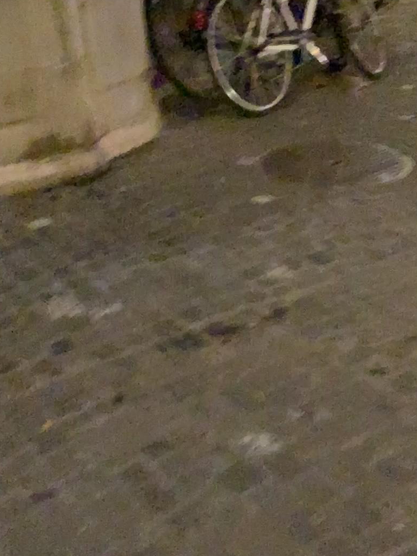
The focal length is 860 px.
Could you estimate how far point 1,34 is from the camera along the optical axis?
3602 millimetres

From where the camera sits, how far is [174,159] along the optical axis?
4099 millimetres

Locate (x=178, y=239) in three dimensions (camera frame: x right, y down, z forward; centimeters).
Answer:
(-11, -15, 329)

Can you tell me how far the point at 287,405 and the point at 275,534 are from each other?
1.67 ft

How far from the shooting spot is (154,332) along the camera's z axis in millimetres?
2652

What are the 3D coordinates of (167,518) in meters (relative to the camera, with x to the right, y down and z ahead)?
(-0.09, 0.53, 1.86)

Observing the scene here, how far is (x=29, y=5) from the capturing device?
11.9ft

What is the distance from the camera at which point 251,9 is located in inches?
195

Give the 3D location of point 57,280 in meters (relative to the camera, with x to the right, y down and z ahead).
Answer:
(-0.52, 0.01, 2.99)

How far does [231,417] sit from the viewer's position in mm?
2217

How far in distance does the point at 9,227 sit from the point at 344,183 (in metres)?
1.47

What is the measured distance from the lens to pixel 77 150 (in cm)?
395

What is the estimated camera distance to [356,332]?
8.51 ft

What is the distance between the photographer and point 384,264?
10.00 ft

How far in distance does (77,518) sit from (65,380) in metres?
0.60
